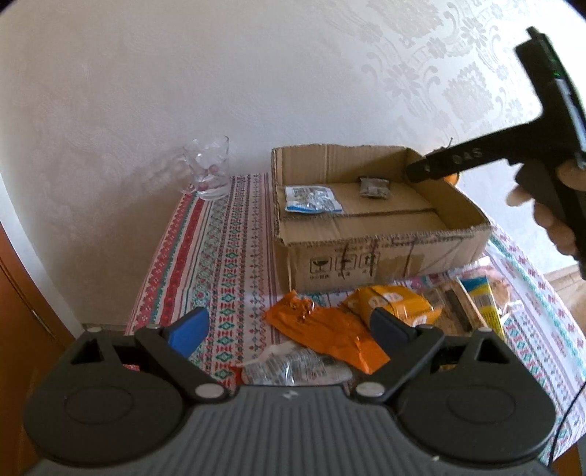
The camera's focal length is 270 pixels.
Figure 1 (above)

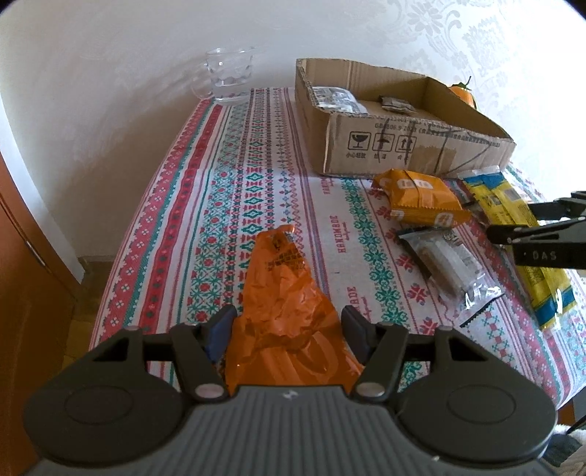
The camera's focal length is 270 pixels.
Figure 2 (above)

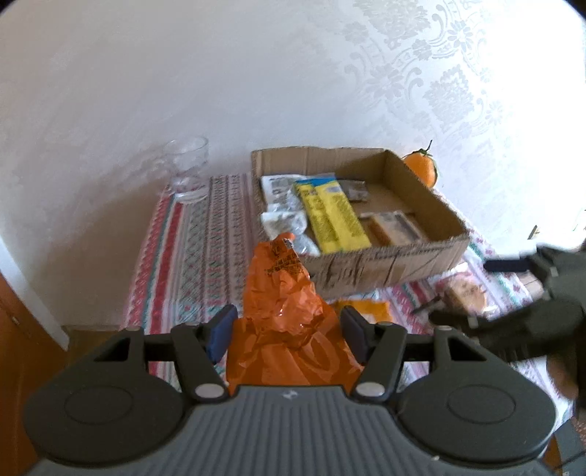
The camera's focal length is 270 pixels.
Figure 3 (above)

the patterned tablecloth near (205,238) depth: 36.8 cm
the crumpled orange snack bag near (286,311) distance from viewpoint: 13.6 cm
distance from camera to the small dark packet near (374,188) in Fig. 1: 40.6 cm
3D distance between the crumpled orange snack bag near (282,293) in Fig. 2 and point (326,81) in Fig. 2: 39.6 cm
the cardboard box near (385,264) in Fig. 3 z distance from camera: 27.0 cm
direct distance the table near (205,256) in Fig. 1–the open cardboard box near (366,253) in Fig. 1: 19.8 cm
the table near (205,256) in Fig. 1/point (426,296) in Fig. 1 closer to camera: point (426,296) in Fig. 1
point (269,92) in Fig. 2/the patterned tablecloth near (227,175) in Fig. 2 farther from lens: point (269,92) in Fig. 2
